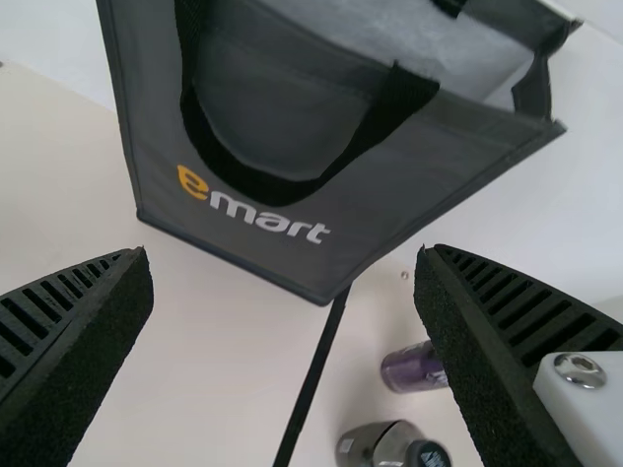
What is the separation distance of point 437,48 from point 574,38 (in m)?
0.110

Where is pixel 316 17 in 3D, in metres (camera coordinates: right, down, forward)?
(0.005, -0.180, 0.320)

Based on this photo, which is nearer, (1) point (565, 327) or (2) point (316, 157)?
(1) point (565, 327)

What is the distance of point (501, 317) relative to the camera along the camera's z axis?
0.080m

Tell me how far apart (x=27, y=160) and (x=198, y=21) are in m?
0.450

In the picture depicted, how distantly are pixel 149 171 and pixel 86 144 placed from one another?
0.762 feet

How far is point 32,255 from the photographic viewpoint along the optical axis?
463 millimetres

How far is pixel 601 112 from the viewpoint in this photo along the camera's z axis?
34.7cm

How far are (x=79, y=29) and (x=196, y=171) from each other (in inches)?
12.42

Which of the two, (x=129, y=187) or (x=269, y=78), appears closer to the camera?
(x=269, y=78)

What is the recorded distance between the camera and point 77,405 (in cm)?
7.5

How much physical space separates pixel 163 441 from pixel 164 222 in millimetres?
259

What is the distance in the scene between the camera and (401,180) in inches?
11.02

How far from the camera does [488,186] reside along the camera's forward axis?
17.94 inches

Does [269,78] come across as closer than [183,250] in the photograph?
Yes

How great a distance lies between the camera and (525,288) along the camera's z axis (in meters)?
0.088

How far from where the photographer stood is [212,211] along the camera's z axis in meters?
0.396

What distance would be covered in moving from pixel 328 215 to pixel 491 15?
0.655 ft

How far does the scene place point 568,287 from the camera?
54.7 centimetres

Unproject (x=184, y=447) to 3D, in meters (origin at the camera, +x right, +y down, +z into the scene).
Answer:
(-0.141, 0.238, 0.428)

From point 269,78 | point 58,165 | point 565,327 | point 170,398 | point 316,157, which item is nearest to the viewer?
point 565,327

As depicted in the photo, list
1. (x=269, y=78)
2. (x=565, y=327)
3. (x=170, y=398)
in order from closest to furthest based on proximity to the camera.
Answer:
(x=565, y=327) → (x=269, y=78) → (x=170, y=398)

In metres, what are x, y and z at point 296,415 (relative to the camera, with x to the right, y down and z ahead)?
(-0.019, 0.226, 0.481)
